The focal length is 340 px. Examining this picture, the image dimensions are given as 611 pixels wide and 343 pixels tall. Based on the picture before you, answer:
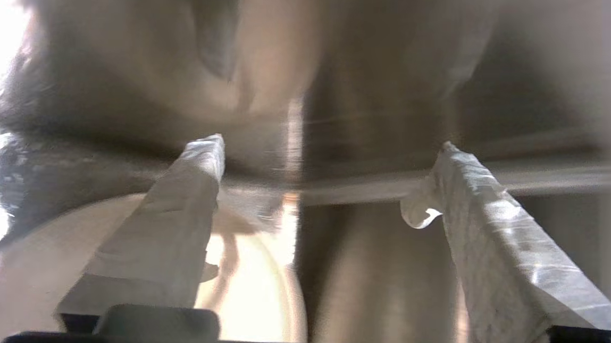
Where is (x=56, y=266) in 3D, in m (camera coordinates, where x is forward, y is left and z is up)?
(0.170, 0.127, -0.049)

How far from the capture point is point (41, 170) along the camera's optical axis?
175 mm

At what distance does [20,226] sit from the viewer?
16.6 centimetres

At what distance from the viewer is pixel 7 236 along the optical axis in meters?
0.163

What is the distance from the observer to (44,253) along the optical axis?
6.58 inches

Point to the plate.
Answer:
(258, 308)

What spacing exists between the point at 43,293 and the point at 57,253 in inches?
0.78

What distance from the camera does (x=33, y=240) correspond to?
6.52 inches

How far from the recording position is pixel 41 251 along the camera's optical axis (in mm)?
166

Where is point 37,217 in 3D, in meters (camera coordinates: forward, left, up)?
(0.171, 0.139, -0.024)

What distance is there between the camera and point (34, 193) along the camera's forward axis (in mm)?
172

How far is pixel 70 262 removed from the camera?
0.176 metres
